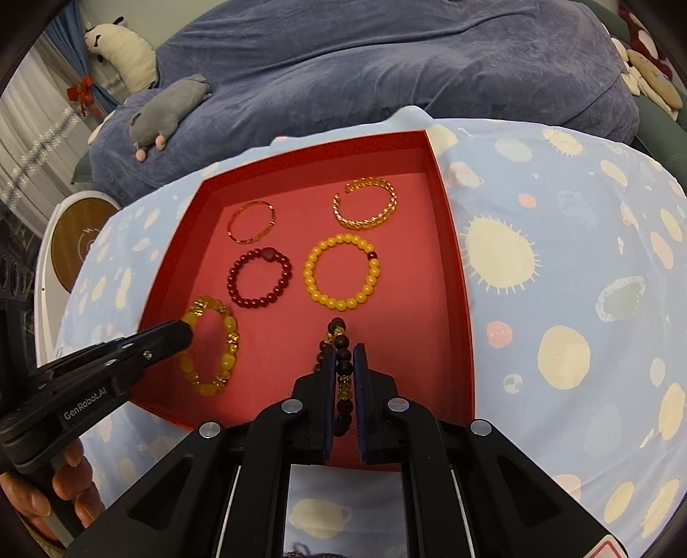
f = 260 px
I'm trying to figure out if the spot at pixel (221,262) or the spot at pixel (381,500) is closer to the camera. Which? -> spot at pixel (381,500)
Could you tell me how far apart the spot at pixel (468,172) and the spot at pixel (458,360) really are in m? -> 0.174
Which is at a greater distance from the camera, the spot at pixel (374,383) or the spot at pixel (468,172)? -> spot at pixel (468,172)
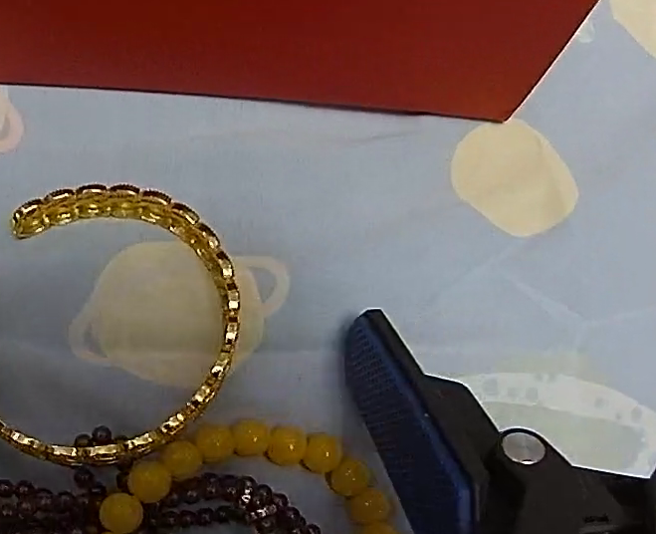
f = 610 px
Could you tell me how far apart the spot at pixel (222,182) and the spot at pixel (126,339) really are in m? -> 0.040
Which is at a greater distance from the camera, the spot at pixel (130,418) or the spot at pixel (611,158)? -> spot at pixel (611,158)
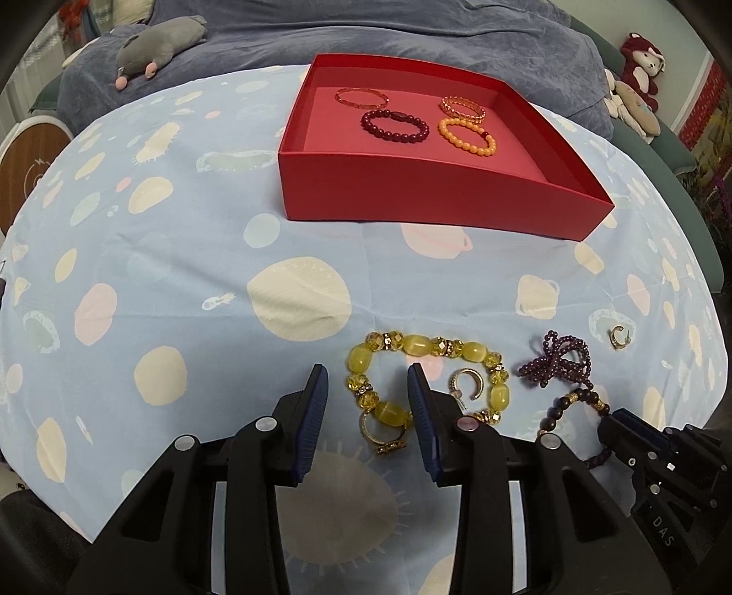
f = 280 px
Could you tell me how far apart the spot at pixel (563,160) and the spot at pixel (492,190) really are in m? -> 0.139
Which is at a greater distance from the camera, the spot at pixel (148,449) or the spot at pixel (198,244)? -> spot at pixel (198,244)
